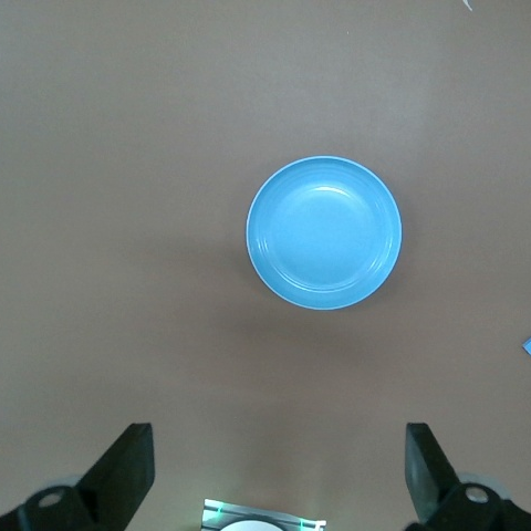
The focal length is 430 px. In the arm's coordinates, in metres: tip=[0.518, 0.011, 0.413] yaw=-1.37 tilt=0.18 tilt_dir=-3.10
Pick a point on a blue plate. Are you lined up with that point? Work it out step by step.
Blue plate: pixel (325, 232)
Going straight down, the gripper lands at: (308, 234)
Offset right in the image: about 0.022 m
Offset up in the image: about 0.002 m
Image right, in the arm's axes = (cos(yaw), sin(yaw)) = (cos(-1.37), sin(-1.37)) = (0.199, -0.980)
Image up, in the arm's axes = (-sin(yaw), cos(yaw)) = (0.980, 0.199)
Move = offset right * image right + offset up * image up = 0.022 * (0.199, -0.980) + 0.002 * (0.980, 0.199) = (0.006, -0.021) m
Target = tip + move = (0.518, 0.011) + (0.006, -0.021) = (0.524, -0.010) m
Length of the move = sqrt(0.006^2 + (-0.021)^2) = 0.022 m
Lined up (within 0.02 m)? 0.022 >= 0.02, so no
